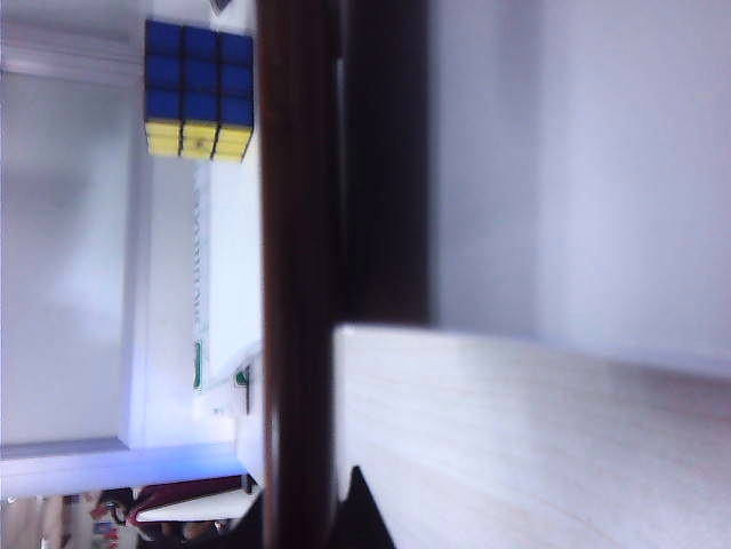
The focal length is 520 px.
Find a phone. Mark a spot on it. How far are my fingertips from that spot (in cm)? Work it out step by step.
Where the fingertips would meet: pixel (323, 475), depth ≈ 9.6 cm
Phone: pixel (298, 287), depth ≈ 7.1 cm
Forward = object depth - fingertip depth = 7.1 - 9.6 = -2.5 cm
Right of the fingertips ≈ -0.1 cm
Down from the fingertips ≈ -3.5 cm
Total distance = sqrt(forward^2 + right^2 + down^2) = sqrt((-2.5)^2 + (-0.1)^2 + (-3.5)^2) = 4.3 cm
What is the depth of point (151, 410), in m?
0.746
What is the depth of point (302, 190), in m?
0.072
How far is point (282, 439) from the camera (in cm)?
7.0
